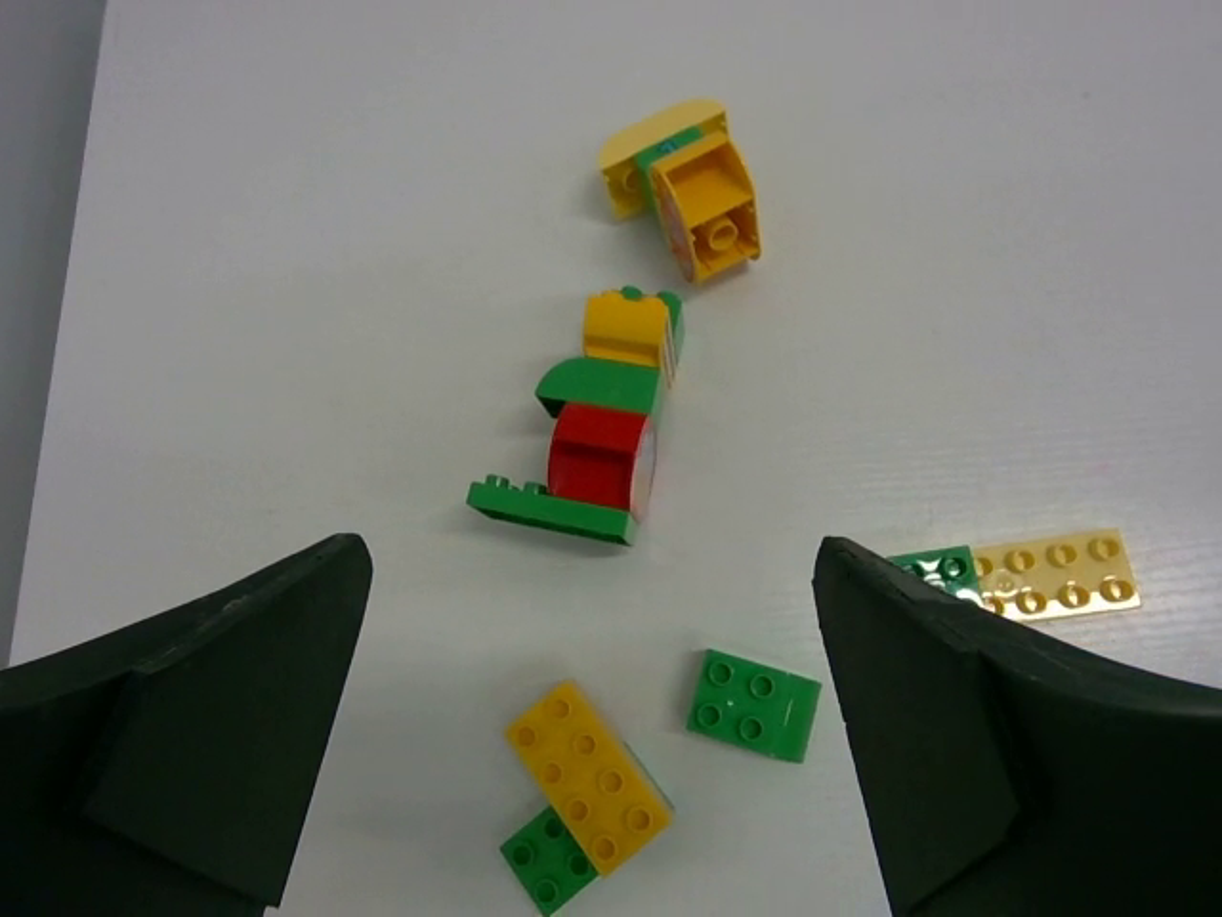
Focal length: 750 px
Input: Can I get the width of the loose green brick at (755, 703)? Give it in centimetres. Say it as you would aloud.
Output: Three centimetres
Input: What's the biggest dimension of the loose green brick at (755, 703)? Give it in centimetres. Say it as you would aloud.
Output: Five centimetres
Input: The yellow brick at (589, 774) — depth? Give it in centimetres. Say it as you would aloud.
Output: Twenty-seven centimetres
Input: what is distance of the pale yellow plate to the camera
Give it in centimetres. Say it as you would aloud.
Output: Twenty-nine centimetres
